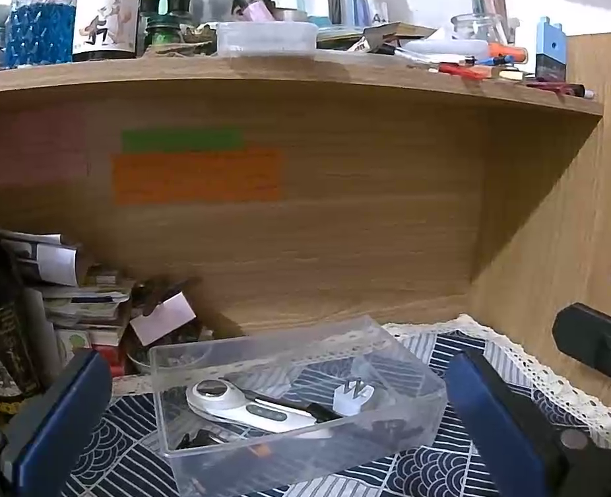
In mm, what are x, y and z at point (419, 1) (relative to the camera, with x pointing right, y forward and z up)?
(169, 487, 350)

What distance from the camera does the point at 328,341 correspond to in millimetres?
485

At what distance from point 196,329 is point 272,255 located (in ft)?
0.447

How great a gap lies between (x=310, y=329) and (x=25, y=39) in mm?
403

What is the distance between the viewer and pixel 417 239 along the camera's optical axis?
578 mm

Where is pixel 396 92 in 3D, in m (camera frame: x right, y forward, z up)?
(0.077, 0.313, 0.128)

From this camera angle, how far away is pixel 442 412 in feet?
1.157

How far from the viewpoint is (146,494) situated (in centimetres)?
28.3

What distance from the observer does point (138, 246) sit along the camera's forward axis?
1.547ft

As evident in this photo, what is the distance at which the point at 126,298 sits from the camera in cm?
38.7

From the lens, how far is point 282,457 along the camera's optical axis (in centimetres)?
29.7

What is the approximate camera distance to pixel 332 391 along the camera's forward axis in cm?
45.7

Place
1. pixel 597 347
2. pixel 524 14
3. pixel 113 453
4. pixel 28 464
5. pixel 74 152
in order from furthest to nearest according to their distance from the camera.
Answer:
pixel 524 14
pixel 74 152
pixel 113 453
pixel 597 347
pixel 28 464

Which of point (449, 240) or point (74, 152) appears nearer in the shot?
point (74, 152)

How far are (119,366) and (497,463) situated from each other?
41.8cm

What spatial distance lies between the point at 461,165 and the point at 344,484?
454 millimetres

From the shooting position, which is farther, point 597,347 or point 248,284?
point 248,284

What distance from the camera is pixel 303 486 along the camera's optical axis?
1.034 feet

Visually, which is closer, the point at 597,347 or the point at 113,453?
the point at 597,347

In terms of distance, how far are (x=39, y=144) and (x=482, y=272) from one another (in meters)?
0.646

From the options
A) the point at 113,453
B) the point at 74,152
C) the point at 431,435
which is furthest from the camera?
the point at 74,152

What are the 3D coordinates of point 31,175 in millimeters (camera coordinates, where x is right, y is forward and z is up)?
(-330, 403, 87)

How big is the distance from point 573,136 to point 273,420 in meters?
0.463
